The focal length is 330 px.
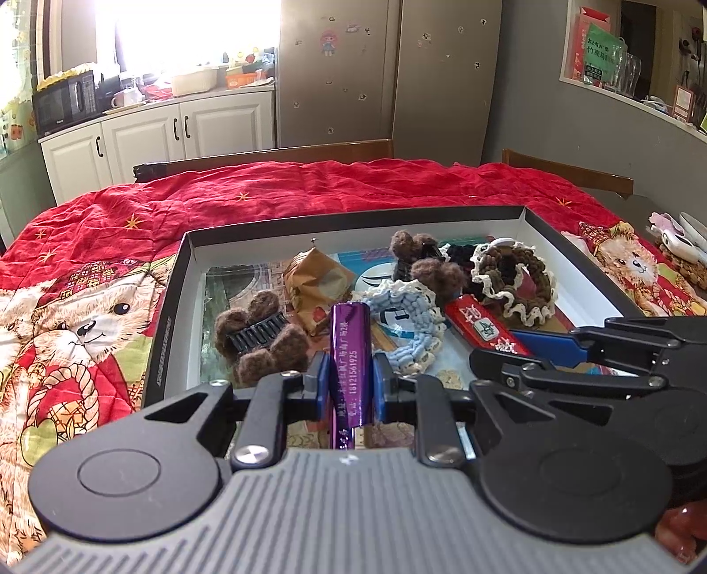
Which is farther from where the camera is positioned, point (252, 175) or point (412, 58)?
point (412, 58)

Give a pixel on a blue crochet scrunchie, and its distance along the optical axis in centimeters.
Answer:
(407, 318), 19.0 centimeters

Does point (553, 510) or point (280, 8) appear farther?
point (280, 8)

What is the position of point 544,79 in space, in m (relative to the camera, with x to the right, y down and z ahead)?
(0.767, -0.796, 0.951)

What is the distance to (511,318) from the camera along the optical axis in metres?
0.213

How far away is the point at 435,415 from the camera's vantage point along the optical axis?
0.251 ft

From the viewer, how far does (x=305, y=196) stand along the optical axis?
35.4 cm

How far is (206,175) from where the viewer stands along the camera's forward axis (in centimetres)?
40.3

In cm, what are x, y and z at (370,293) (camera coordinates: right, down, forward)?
(1.2, 0.8, 19.2)

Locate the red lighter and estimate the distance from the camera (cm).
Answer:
[479,324], 19.0 cm

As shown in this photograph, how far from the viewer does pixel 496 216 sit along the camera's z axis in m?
0.294

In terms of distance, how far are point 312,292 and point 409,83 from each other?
1225 millimetres

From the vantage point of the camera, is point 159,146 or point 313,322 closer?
point 313,322

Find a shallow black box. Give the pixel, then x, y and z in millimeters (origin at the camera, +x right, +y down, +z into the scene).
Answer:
(168, 318), at (-106, 22, 170)

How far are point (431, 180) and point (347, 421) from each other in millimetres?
368

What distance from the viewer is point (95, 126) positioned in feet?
3.709

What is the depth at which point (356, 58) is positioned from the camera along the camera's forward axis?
100.9 centimetres

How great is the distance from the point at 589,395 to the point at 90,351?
11.45 inches

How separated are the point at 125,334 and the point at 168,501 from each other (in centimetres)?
19.7

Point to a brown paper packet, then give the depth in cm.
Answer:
[318, 282], 19.4 cm

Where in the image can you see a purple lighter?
(351, 348)

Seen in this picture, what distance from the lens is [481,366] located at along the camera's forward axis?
167mm
